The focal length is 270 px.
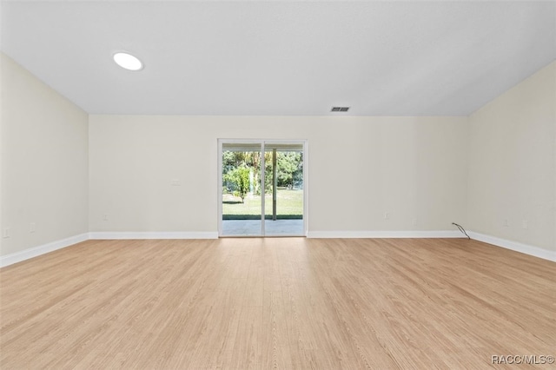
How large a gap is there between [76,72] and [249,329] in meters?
4.58

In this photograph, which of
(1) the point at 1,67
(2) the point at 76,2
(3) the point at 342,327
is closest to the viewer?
(3) the point at 342,327

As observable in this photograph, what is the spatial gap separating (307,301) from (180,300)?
3.98 feet

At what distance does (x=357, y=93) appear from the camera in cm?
472

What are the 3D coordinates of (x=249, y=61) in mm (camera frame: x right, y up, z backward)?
(-412, 1805, -3879)

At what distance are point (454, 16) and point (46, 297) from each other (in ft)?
17.7

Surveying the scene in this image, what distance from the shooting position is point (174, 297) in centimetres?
259

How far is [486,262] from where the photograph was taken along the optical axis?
3.81m

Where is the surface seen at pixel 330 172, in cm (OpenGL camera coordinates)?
(110, 26, -555)

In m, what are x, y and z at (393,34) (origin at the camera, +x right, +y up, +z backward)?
(1.46, 1.91, -3.38)

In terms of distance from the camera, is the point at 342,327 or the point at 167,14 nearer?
the point at 342,327

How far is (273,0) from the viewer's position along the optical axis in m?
2.94

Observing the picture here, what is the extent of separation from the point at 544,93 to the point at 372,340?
4.89 m

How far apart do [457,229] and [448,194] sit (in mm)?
771

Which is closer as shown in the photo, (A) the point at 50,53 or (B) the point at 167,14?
(B) the point at 167,14

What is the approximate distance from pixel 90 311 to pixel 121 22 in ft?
10.6

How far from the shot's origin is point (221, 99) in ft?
16.1

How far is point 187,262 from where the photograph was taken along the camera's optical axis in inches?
149

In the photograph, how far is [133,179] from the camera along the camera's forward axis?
5.41 m

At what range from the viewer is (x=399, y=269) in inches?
137

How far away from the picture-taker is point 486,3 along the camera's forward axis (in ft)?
9.96

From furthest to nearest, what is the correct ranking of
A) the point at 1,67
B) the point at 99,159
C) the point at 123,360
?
the point at 99,159 > the point at 1,67 > the point at 123,360

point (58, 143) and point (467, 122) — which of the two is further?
point (467, 122)
